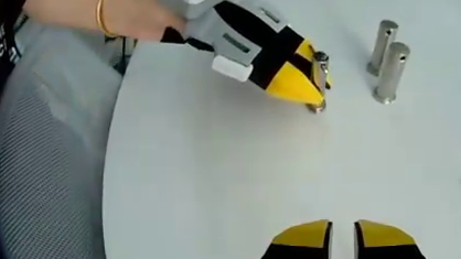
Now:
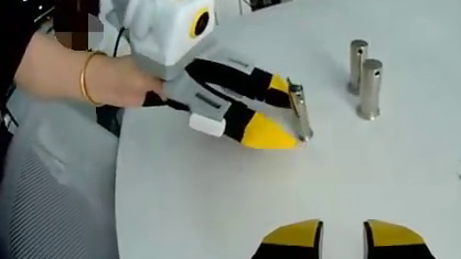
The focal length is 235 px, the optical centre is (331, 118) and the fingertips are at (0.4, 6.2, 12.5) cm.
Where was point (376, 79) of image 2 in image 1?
[401, 64]
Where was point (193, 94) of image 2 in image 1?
[220, 34]
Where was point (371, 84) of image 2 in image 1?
[393, 68]
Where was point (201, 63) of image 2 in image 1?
[230, 6]
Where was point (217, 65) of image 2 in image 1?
[247, 13]
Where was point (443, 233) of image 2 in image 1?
[435, 235]
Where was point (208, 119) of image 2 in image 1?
[233, 63]
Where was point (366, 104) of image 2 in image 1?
[384, 87]
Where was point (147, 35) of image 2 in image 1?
out of view
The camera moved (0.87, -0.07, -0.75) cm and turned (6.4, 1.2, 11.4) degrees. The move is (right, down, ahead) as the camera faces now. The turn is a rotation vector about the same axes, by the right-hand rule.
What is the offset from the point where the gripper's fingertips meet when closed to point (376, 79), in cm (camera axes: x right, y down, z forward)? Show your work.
In image 1: (401, 64)
Lens distortion: too large to triangulate
Estimated depth ≈ 21.7 cm
Right of the camera ≈ 4.3 cm
Down from the camera ≈ -3.7 cm
From the fingertips = (right, down, depth) - fingertips = (4.3, -3.7, 21.7) - (0.4, 6.2, 12.5) = (3.9, -9.9, 9.2) cm
Would closing now pinch that exact spot? no
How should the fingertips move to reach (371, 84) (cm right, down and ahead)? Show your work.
In image 1: (393, 68)
Lens distortion: small
Without the rotation = (393, 68) rotated by (-6.4, -1.2, -11.4) degrees = (378, 84)
Disparity in x = 378 - 371 = 7 px, too small to triangulate
Estimated depth ≈ 22.1 cm
Right of the camera = (x - centre x) · depth / focal length = (371 - 331) · 22.1 / 235 = 3.8 cm
Down from the camera = (y - centre y) · depth / focal length = (84 - 118) · 22.1 / 235 = -3.2 cm
From the fingertips = (right, down, depth) - fingertips = (3.8, -3.2, 22.1) - (0.4, 6.2, 12.5) = (3.4, -9.4, 9.6) cm
Would closing now pinch that exact spot? no
